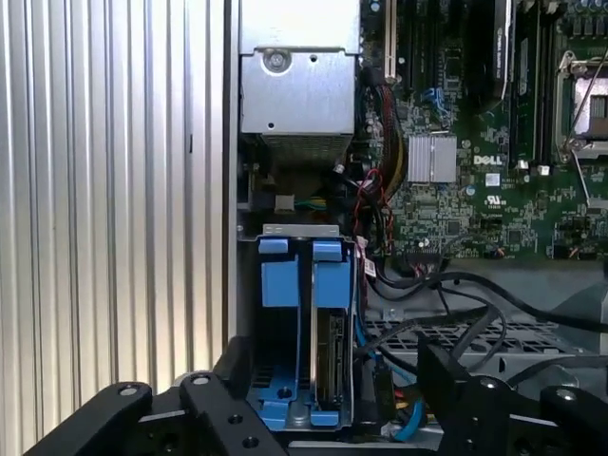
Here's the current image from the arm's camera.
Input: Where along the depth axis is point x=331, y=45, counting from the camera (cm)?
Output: 21 centimetres, roughly.
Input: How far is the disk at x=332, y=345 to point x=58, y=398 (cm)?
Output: Roughly 32 centimetres.
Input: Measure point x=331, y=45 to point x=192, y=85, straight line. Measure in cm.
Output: Somewhere around 21 centimetres.
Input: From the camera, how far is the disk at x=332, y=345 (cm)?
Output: About 23 centimetres.
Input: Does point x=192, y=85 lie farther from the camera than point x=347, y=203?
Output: yes
